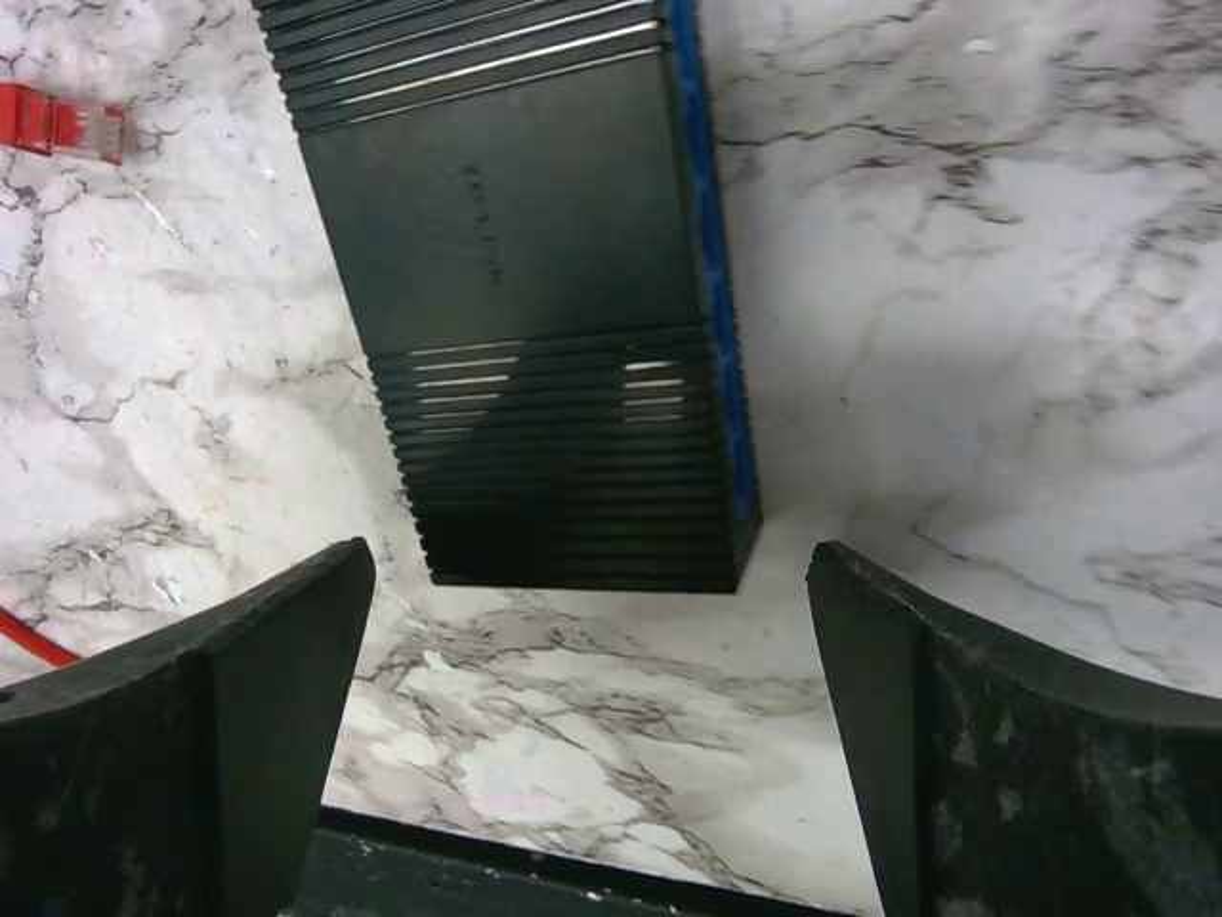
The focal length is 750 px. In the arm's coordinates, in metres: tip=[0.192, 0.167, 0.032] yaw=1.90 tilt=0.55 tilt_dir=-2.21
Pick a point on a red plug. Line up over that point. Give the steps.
Red plug: at (44, 125)
Spot straight below the gripper: (587, 562)
Gap right in the image ≈ -0.126 m
Gap up in the image ≈ 0.083 m
Image right, in the arm's axes = (cos(yaw), sin(yaw)) = (cos(1.90), sin(1.90)) = (-0.323, 0.946)
Image up, in the arm's axes = (-sin(yaw), cos(yaw)) = (-0.946, -0.323)
Move = gap right · image right + gap up · image up = -0.126 · (-0.323, 0.946) + 0.083 · (-0.946, -0.323) = (-0.038, -0.146) m
Goal = tip + move = (0.192, 0.167) + (-0.038, -0.146) = (0.154, 0.021) m
Distance to move = √((-0.038)² + (-0.146)²) = 0.151 m
Lined up before moving (within 0.02 m)? 0.151 ≥ 0.02, so no
